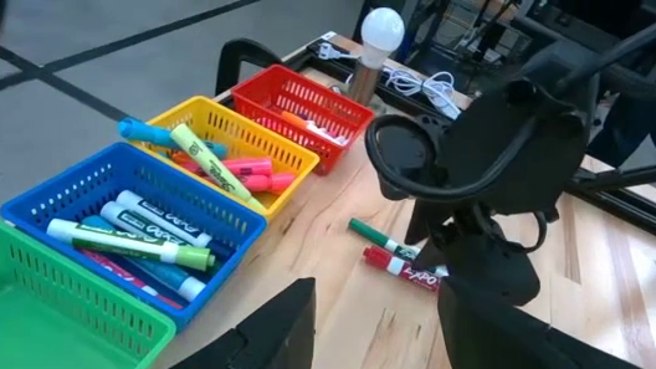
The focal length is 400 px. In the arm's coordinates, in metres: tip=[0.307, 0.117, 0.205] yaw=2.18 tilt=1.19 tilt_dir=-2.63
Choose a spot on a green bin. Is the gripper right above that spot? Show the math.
Green bin: pixel (30, 305)
Going straight down, the gripper lands: below the picture
Offset right in the picture ≈ -0.195 m
Offset up in the picture ≈ 0.107 m
Picture right, in the arm's axes = (cos(yaw), sin(yaw)) = (cos(2.18), sin(2.18)) = (-0.572, 0.820)
Picture up, in the arm's axes = (-sin(yaw), cos(yaw)) = (-0.820, -0.572)
Move = offset right × picture right + offset up × picture up = -0.195 × (-0.572, 0.820) + 0.107 × (-0.820, -0.572) = (0.024, -0.221) m
Target = tip + move = (0.307, 0.117) + (0.024, -0.221) = (0.331, -0.104) m
Length of the move = √(0.024² + (-0.221)²) = 0.222 m
Lined up (within 0.02 m)? 0.222 ≥ 0.02, so no
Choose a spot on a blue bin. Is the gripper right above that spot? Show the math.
Blue bin: pixel (131, 230)
Going straight down, the gripper lands: below the picture
Offset right in the picture ≈ -0.152 m
Offset up in the picture ≈ 0.181 m
Picture right, in the arm's axes = (cos(yaw), sin(yaw)) = (cos(2.18), sin(2.18)) = (-0.572, 0.820)
Picture up, in the arm's axes = (-sin(yaw), cos(yaw)) = (-0.820, -0.572)
Move = offset right × picture right + offset up × picture up = -0.152 × (-0.572, 0.820) + 0.181 × (-0.820, -0.572) = (-0.061, -0.228) m
Target = tip + move = (0.307, 0.117) + (-0.061, -0.228) = (0.246, -0.111) m
Length of the move = √((-0.061)² + (-0.228)²) = 0.236 m
Lined up (within 0.02 m)? 0.236 ≥ 0.02, so no
